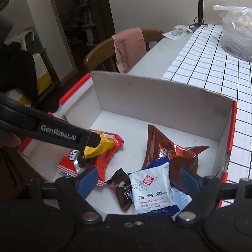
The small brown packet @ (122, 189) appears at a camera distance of 8.9 inches.
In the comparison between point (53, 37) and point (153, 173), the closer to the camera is point (153, 173).
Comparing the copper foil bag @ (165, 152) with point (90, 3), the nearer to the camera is the copper foil bag @ (165, 152).
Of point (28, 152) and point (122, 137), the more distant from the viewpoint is point (122, 137).
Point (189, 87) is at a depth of 9.3 inches.
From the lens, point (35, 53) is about 57.6 inches away.
